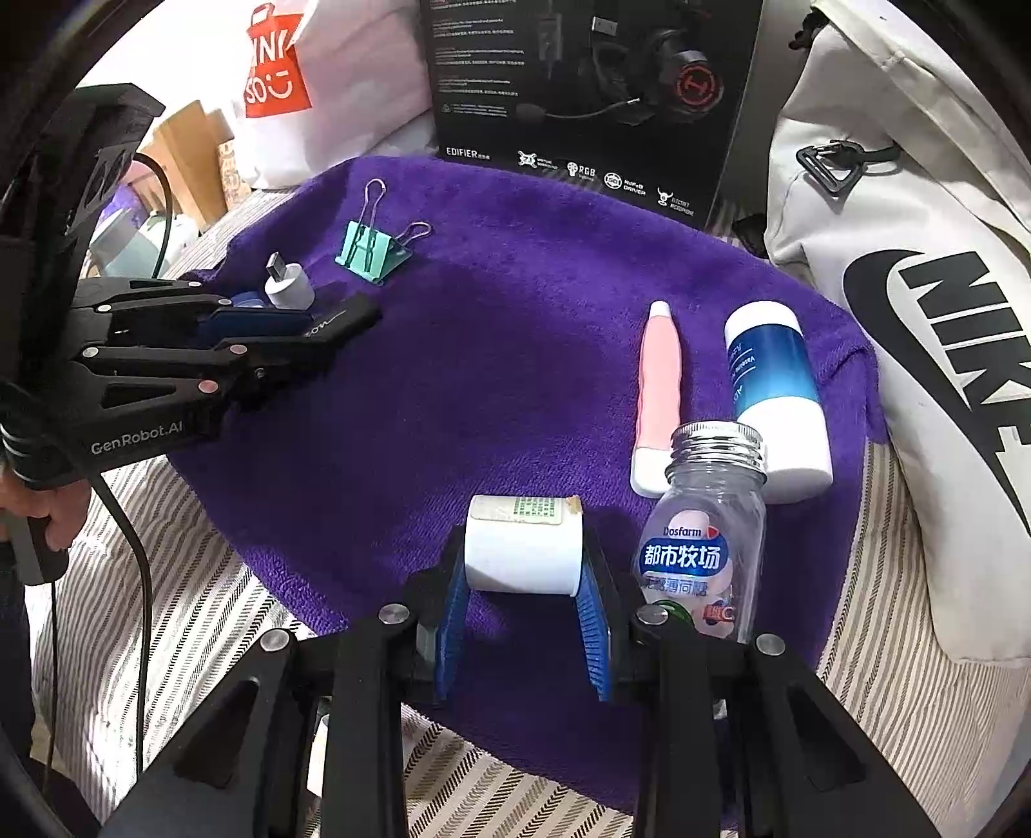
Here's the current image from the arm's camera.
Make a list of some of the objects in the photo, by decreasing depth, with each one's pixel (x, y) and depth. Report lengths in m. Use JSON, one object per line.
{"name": "teal binder clip", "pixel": [370, 253], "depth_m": 0.180}
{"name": "purple towel", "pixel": [502, 358], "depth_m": 0.161}
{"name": "pink and white tube", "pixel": [660, 368], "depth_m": 0.144}
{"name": "clear plastic bottle", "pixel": [698, 556], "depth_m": 0.089}

